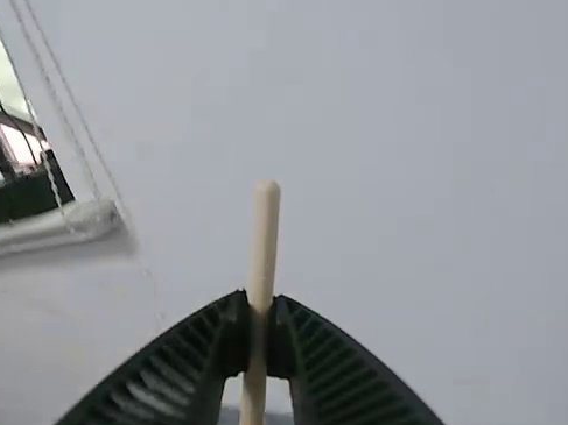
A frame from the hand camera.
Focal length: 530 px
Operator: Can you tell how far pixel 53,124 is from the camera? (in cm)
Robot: 52.9 cm
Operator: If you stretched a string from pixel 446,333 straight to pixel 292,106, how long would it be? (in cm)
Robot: 21.7 cm
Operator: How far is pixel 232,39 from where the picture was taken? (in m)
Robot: 0.403 m
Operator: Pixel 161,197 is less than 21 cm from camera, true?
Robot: Nope
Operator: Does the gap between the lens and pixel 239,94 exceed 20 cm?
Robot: Yep
